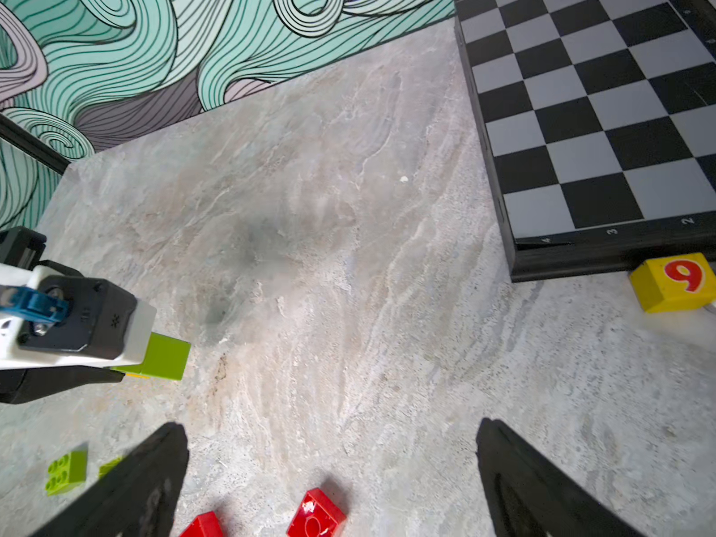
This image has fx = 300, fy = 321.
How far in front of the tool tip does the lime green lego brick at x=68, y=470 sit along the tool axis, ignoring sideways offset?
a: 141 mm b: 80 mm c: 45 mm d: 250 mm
a
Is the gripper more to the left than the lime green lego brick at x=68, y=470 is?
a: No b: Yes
a
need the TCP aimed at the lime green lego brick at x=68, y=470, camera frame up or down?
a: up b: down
b
